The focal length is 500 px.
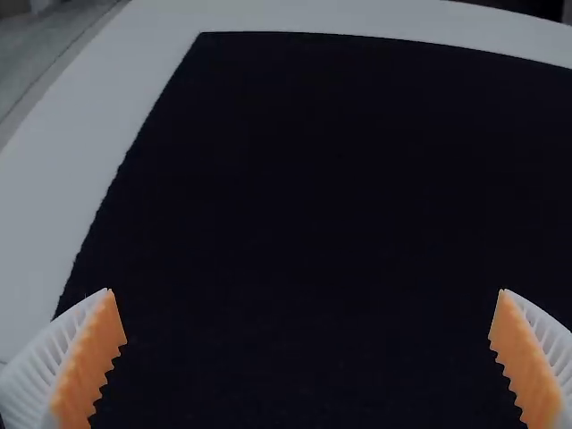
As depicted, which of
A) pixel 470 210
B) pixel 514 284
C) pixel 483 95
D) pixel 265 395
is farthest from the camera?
pixel 483 95

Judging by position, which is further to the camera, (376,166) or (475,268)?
(376,166)

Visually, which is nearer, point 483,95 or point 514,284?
point 514,284

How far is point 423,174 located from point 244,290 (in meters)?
0.197

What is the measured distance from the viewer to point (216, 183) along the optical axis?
426 millimetres

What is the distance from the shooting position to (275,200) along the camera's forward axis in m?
0.411

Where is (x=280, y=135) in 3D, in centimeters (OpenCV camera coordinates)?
(-3.1, -8.6, 47.6)

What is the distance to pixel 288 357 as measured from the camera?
309 millimetres

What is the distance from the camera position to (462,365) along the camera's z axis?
30.3 cm

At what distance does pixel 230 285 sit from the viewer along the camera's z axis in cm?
34.9

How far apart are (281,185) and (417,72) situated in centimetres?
26.9

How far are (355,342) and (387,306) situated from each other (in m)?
0.038

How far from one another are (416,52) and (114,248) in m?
0.467

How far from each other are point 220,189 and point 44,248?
0.566 feet

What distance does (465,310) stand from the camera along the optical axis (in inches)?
13.18

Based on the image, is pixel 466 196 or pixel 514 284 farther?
pixel 466 196

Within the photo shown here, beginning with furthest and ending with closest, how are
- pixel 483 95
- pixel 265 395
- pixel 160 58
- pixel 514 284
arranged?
pixel 160 58 > pixel 483 95 > pixel 514 284 > pixel 265 395

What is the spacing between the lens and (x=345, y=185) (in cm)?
42.5

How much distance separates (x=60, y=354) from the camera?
9.4 cm

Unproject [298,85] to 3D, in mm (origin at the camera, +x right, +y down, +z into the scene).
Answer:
(-15, -158, 546)

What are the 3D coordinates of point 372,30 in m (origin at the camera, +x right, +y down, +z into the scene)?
(0.091, -0.289, 0.685)

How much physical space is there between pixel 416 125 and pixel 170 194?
25.6 centimetres

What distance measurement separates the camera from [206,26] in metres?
0.699
